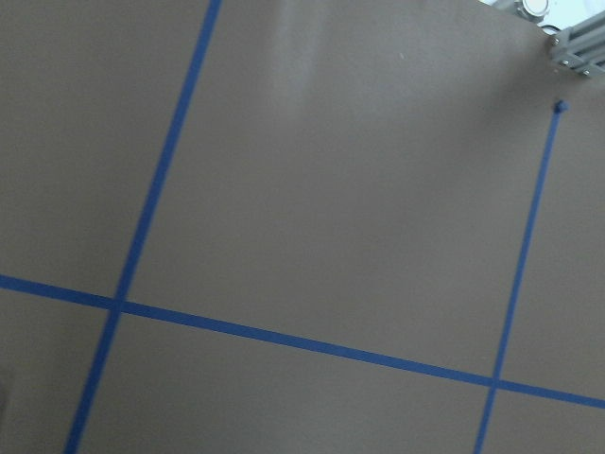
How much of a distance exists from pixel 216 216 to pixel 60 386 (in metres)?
0.190

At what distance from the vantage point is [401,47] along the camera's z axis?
0.450m

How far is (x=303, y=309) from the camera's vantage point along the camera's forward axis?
0.421 m

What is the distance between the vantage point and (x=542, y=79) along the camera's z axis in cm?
50.1

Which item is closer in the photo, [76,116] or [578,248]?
[76,116]

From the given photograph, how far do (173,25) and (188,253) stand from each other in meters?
0.202

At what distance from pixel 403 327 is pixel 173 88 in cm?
31.9

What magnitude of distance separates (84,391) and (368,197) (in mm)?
308

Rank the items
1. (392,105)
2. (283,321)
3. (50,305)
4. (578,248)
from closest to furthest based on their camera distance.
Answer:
1. (50,305)
2. (283,321)
3. (392,105)
4. (578,248)

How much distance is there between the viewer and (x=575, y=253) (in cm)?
51.7

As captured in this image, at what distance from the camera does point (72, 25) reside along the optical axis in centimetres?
36.3

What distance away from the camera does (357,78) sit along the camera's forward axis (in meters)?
0.437

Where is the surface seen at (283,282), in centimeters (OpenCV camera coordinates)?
(-1.9, 5.0, 41.5)

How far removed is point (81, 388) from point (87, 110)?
0.232m

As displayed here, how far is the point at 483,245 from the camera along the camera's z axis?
18.88 inches

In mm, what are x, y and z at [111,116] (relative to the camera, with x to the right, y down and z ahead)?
(-162, -95, 372)

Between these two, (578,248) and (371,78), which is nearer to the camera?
(371,78)

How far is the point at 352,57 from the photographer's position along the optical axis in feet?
1.427

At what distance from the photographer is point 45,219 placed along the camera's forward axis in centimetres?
35.8

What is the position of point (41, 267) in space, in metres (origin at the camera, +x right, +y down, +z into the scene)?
(-0.213, 0.031, 0.357)

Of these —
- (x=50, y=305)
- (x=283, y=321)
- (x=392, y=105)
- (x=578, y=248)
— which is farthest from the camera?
(x=578, y=248)

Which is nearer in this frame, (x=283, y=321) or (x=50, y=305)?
(x=50, y=305)

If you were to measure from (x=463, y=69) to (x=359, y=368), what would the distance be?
33.3 centimetres
